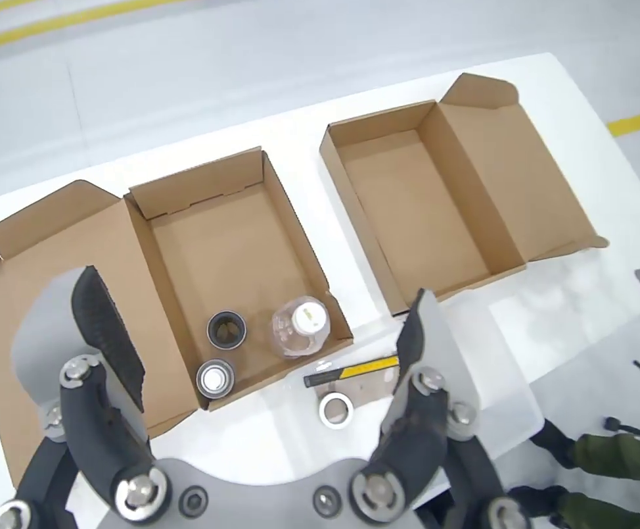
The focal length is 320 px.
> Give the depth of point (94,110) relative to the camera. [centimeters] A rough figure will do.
134
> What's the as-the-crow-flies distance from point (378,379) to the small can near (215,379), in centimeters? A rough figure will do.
26
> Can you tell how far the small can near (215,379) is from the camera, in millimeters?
336
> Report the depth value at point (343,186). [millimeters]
527
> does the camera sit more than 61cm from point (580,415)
Yes
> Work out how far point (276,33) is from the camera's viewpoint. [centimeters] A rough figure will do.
171
